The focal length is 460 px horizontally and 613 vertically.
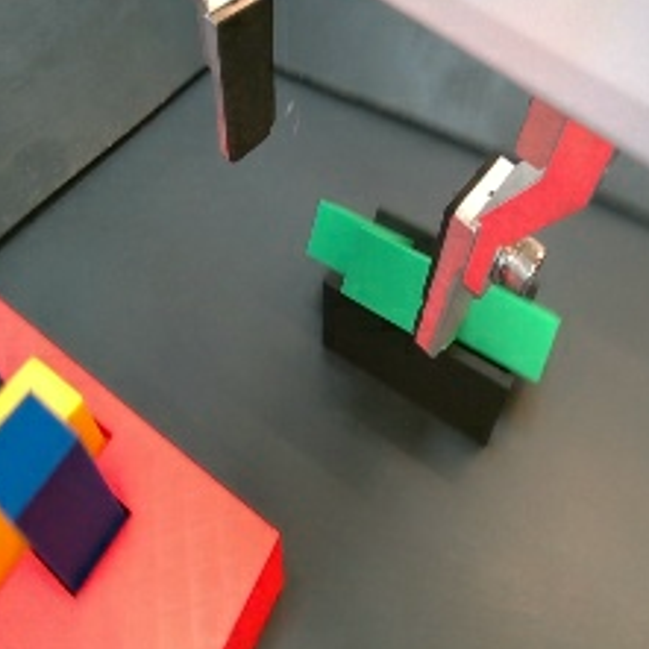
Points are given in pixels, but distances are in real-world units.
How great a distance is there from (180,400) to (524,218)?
9.95 inches

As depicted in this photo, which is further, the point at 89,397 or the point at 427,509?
the point at 427,509

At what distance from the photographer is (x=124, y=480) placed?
0.713 ft

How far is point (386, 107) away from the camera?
477 mm

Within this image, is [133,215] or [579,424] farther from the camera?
[133,215]

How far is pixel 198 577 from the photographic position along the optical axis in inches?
7.74

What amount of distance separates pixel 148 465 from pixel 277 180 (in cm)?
25.7

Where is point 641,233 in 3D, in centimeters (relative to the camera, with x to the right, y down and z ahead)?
(26.8, -5.8, 39.7)

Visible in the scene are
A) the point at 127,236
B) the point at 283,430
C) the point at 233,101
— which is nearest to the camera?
the point at 233,101

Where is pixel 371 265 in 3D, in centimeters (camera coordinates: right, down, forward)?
(2.5, -2.4, 25.1)

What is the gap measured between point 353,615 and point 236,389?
12.9cm

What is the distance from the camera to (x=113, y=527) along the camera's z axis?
0.202 meters

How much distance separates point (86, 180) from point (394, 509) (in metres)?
0.356

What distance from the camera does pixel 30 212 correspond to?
397mm

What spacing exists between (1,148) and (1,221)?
0.158ft

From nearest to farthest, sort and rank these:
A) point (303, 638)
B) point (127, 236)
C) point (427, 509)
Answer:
1. point (303, 638)
2. point (427, 509)
3. point (127, 236)

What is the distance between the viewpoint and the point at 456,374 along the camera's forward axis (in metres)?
0.273

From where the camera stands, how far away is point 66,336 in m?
0.328

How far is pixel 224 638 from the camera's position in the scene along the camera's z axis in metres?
0.185

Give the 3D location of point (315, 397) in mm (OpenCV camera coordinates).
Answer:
(-6, 37, 308)

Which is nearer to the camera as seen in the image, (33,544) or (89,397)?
(33,544)

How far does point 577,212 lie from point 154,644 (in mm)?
405

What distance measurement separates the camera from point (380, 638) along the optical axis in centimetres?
23.7
